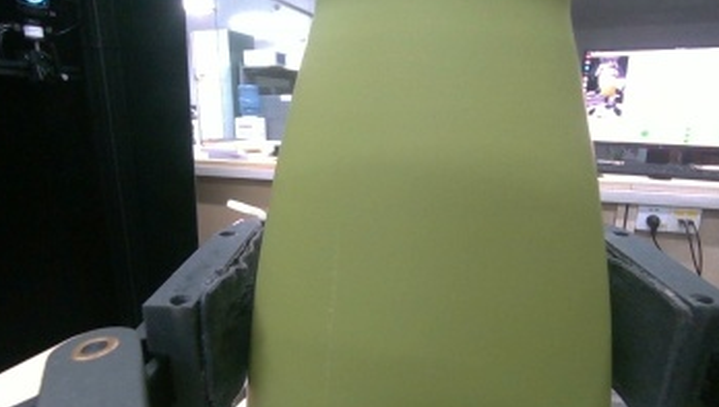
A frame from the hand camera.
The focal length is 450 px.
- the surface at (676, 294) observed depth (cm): 7
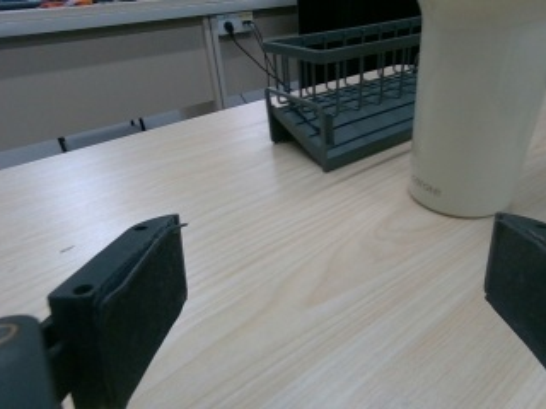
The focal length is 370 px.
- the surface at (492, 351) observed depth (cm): 16
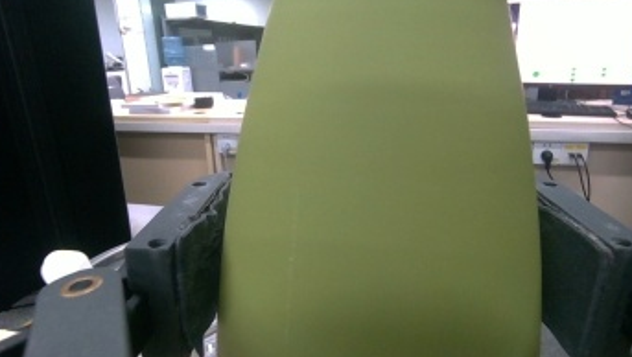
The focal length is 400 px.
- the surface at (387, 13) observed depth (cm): 6
